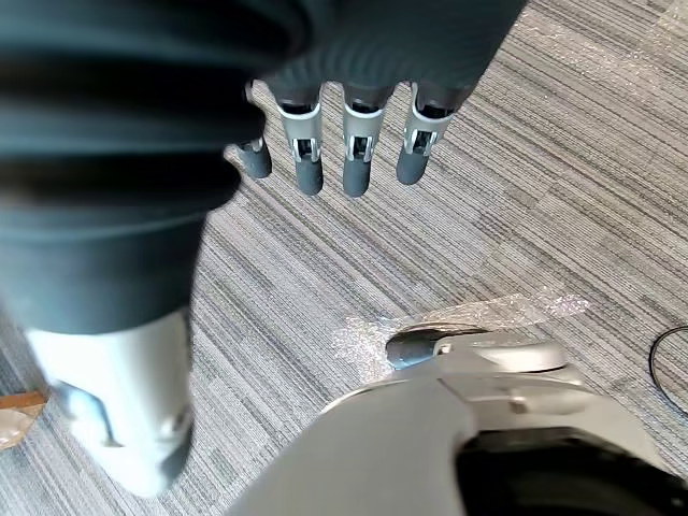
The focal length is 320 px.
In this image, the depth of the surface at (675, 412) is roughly 18.1 inches.
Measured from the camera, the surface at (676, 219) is 19.0 inches away.
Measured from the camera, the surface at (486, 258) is 21.4 inches away.
